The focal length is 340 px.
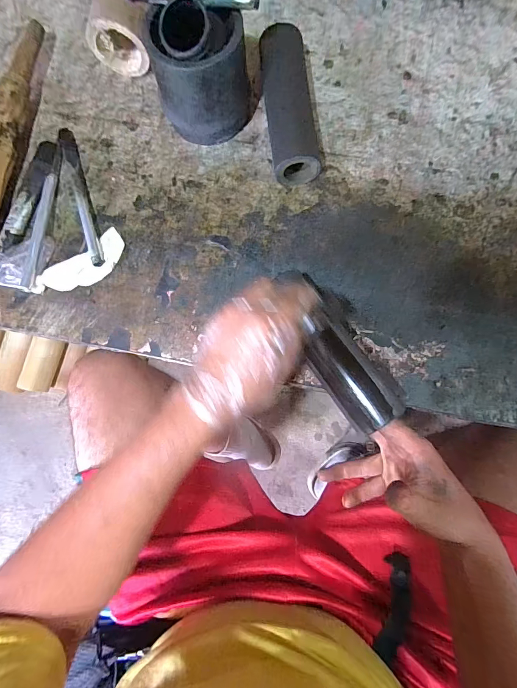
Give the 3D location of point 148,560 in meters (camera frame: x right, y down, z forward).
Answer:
(-0.125, 0.246, 0.388)

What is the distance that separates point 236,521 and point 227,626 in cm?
15.0

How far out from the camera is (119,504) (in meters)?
0.26

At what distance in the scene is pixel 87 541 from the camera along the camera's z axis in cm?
26.0

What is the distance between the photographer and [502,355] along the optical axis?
1.262 ft

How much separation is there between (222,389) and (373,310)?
0.22 meters

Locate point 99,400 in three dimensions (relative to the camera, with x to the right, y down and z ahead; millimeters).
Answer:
(-214, 76, 459)

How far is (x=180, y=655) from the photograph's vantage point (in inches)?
11.76

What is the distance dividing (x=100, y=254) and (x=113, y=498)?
10.70 inches

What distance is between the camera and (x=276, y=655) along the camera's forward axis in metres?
0.28

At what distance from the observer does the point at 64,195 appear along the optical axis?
42.3cm

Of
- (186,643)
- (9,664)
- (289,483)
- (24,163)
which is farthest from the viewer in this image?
(289,483)

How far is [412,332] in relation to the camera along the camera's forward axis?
393 millimetres

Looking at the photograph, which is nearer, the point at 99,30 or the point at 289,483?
the point at 99,30

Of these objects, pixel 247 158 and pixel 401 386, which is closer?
pixel 401 386

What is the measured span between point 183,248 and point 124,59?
0.27m

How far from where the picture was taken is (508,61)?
429mm

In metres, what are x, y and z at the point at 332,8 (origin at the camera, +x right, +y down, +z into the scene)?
(0.098, -0.443, 0.451)

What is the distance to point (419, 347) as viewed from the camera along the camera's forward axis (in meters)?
0.39

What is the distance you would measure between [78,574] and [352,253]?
402mm

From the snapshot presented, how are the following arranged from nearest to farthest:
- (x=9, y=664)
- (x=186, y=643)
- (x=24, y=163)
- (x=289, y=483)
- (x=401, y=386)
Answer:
1. (x=9, y=664)
2. (x=186, y=643)
3. (x=401, y=386)
4. (x=24, y=163)
5. (x=289, y=483)

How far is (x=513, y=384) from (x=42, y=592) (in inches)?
18.82

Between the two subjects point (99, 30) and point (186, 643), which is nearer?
point (186, 643)
